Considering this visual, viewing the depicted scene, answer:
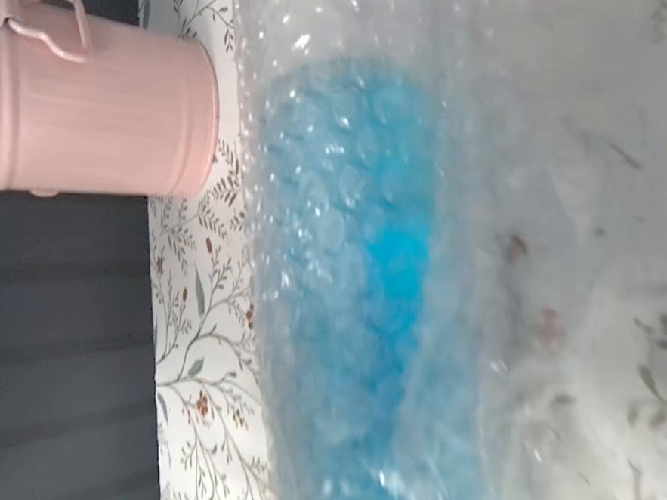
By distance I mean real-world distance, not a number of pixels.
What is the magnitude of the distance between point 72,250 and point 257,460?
210mm

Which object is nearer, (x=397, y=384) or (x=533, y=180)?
(x=397, y=384)

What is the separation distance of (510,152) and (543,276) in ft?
0.12

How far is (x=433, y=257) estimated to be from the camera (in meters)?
0.12

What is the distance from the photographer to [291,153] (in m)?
0.13

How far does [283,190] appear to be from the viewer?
133 mm

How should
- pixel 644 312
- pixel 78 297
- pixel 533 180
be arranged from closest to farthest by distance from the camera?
pixel 644 312 < pixel 533 180 < pixel 78 297

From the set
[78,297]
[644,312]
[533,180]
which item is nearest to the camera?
[644,312]

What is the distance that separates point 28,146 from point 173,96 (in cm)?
7.0

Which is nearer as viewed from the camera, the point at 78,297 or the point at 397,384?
the point at 397,384

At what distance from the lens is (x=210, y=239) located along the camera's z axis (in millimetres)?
304

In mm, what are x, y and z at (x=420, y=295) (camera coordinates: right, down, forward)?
(21, 10, 117)

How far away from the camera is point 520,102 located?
5.56 inches

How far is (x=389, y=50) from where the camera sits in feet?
0.42

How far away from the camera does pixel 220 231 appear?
29.5 centimetres

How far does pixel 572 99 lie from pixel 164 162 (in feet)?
0.70

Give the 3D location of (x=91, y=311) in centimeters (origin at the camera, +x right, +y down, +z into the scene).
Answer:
(-17.3, 4.3, 39.1)

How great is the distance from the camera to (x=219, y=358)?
0.30 metres

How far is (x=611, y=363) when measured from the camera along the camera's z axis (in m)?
0.12

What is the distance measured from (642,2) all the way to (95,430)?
1.357ft

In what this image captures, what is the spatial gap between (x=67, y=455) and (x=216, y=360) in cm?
16.7

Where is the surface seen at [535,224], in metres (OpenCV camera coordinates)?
(0.057, -0.007, 0.138)
